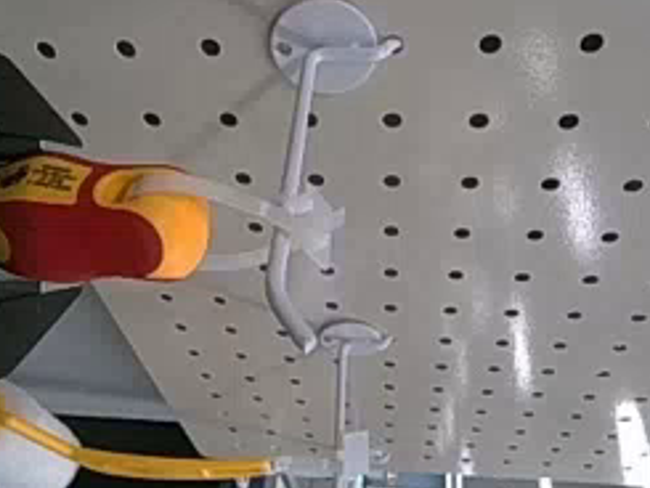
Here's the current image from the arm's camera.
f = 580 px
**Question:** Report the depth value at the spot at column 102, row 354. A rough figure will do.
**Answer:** 45 centimetres

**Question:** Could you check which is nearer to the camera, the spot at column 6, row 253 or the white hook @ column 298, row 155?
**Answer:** The spot at column 6, row 253

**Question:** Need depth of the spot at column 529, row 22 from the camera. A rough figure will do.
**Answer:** 16 centimetres

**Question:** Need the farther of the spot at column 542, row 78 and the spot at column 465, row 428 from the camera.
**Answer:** The spot at column 465, row 428

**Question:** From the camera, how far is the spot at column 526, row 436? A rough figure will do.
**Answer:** 39 centimetres

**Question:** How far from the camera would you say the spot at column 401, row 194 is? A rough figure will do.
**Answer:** 22 centimetres

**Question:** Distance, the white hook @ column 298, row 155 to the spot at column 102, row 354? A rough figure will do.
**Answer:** 37 centimetres

